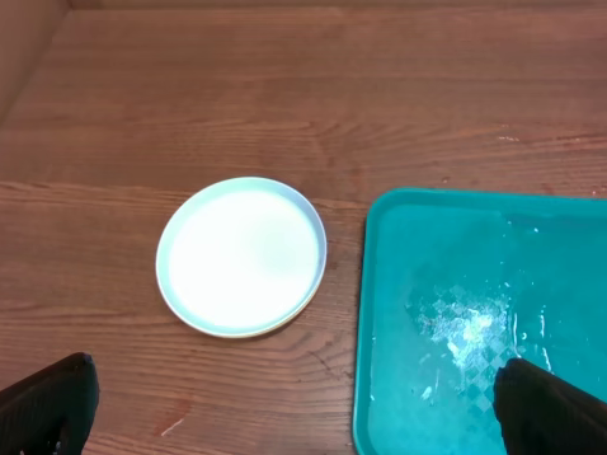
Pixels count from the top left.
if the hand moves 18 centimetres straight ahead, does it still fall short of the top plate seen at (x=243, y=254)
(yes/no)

yes

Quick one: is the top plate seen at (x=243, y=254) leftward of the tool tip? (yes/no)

yes

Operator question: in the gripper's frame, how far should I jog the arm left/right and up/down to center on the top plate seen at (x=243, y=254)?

left: 6.1 centimetres, down: 15.6 centimetres

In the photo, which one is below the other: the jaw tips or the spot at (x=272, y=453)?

the spot at (x=272, y=453)

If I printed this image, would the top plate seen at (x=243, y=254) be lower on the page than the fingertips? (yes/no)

no

